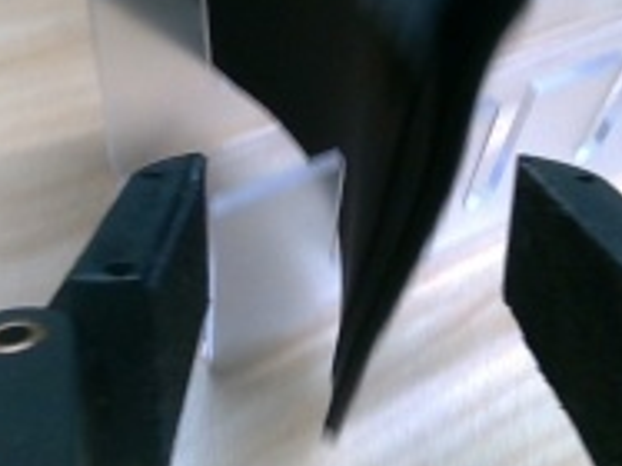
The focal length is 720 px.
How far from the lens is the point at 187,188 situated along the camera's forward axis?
91mm

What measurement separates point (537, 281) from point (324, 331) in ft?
0.32

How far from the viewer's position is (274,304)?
0.17 meters

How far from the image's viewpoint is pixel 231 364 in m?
0.18

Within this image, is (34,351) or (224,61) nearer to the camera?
(34,351)

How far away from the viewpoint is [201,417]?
0.17m

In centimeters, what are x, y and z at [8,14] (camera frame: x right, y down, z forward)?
(-10.6, -7.6, 24.1)

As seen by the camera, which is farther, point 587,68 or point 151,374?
point 587,68

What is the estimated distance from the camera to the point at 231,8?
16.6 cm

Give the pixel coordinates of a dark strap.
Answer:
(417, 24)

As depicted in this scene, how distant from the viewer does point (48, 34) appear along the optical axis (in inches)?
9.38

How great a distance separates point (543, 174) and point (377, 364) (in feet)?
0.33

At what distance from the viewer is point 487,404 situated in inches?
7.23

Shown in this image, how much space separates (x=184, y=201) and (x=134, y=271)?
0.057 ft

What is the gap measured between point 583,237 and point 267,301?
9.7 centimetres

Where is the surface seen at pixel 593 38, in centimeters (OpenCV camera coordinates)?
(10.8, -7.5, 27.2)

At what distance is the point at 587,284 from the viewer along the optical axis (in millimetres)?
83

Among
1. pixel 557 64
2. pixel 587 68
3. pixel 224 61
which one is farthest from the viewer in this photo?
pixel 557 64
